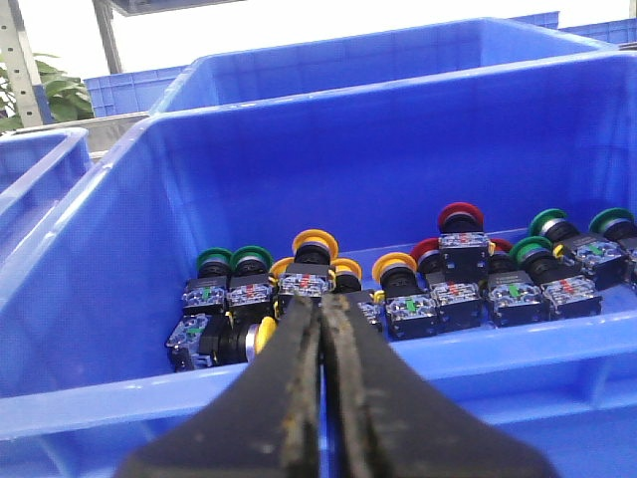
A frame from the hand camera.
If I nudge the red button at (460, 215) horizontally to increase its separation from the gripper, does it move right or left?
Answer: right
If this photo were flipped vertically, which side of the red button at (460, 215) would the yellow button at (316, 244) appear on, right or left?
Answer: left
